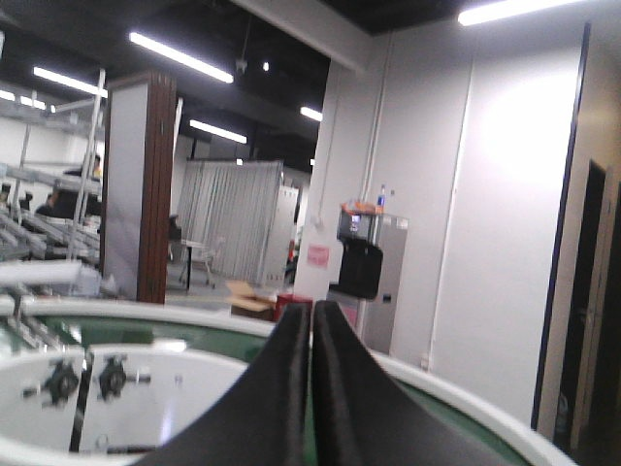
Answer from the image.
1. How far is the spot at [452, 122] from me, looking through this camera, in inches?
about 151.2 inches
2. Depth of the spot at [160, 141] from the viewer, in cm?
about 213.0 centimetres
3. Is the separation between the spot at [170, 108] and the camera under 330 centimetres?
yes
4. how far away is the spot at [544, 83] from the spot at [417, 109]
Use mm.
about 1023 millimetres
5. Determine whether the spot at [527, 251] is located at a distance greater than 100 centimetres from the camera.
yes
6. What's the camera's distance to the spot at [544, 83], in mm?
about 3362 millimetres
